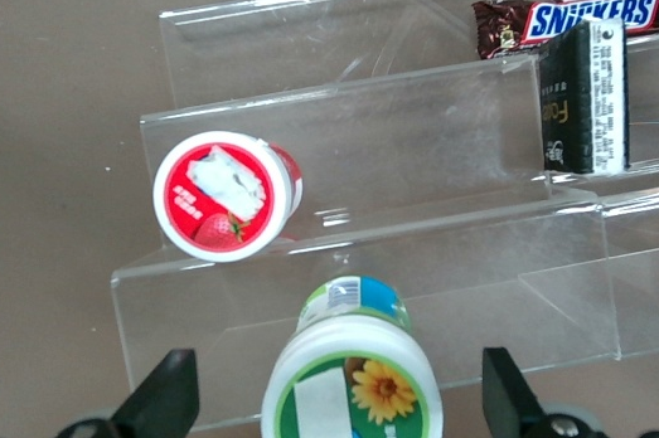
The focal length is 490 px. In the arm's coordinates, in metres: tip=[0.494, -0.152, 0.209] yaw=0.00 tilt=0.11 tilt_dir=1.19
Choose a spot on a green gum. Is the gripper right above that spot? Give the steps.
Green gum: pixel (352, 400)
Spot straight below the gripper: (342, 353)
Error right in the image ≈ 0.003 m
Error up in the image ≈ -0.008 m
Image right, in the arm's axes = (cos(yaw), sin(yaw)) = (cos(0.00), sin(0.00)) = (1.000, 0.000)
Image up, in the arm's axes = (-sin(yaw), cos(yaw)) = (0.000, 1.000)
Move = error right × image right + error up × image up = 0.003 × (1.000, 0.000) + (-0.008) × (0.000, 1.000) = (0.003, -0.008) m
Goal = tip + move = (0.494, -0.152) + (0.003, -0.008) = (0.497, -0.160) m
Distance to move = √(0.003² + (-0.008)²) = 0.009 m
Lined up (within 0.02 m)? 0.009 < 0.02, so yes
